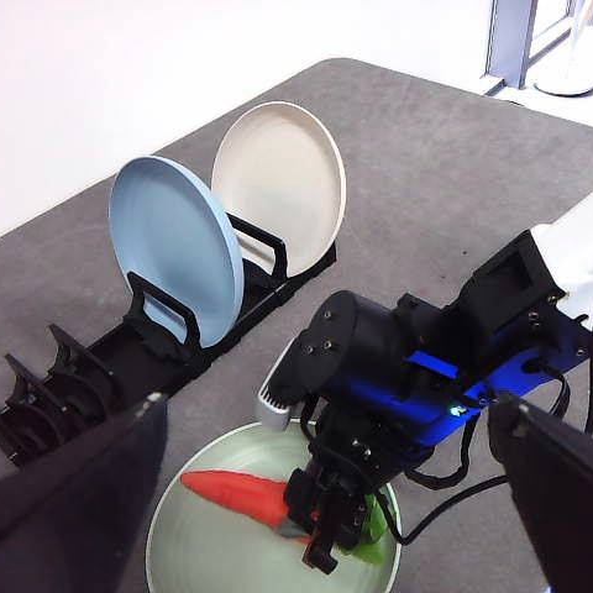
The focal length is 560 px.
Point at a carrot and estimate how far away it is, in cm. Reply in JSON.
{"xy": [236, 491], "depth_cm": 46.0}
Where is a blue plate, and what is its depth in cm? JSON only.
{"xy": [167, 260], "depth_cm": 61.7}
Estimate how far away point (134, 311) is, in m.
0.625
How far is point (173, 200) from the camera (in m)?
0.579
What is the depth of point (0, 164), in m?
0.773
